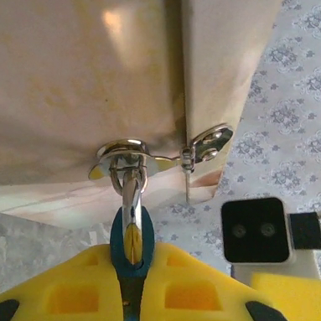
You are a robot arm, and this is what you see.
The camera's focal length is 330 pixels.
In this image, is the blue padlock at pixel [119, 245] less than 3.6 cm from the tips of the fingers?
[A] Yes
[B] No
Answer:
[A]
